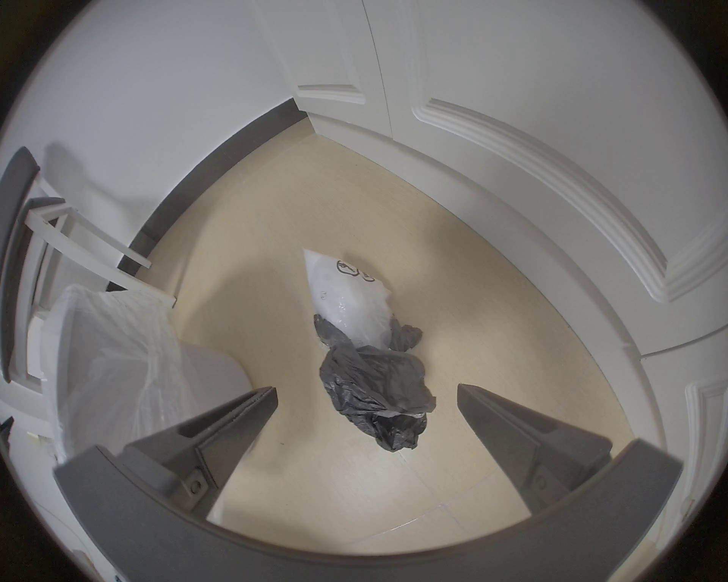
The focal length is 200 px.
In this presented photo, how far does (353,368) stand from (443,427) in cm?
15.4

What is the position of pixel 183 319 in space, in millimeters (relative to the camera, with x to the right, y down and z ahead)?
(-397, 61, 335)

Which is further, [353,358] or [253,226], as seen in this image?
[253,226]

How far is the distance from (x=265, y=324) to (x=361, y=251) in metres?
0.183

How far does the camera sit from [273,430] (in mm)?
217

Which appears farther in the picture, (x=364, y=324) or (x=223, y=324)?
(x=223, y=324)

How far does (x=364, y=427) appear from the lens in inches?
5.09

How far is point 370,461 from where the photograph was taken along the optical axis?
0.183m

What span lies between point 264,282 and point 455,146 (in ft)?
1.077

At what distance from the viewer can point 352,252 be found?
28.9 cm

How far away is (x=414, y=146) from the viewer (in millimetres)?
214

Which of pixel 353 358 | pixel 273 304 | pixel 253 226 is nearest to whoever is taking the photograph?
pixel 353 358

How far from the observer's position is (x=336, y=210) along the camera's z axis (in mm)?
330

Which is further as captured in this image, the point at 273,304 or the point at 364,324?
the point at 273,304

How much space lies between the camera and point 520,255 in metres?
0.199

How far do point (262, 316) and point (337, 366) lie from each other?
0.697 feet

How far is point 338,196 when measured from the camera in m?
0.344

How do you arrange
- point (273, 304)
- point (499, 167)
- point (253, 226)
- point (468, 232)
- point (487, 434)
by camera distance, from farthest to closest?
point (253, 226)
point (273, 304)
point (468, 232)
point (499, 167)
point (487, 434)

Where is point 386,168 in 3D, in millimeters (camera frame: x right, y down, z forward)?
(44, -239, 341)

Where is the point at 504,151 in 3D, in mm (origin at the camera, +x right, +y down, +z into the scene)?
(120, -120, 122)

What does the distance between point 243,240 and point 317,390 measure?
0.335m

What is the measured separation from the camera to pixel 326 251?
30.1 cm
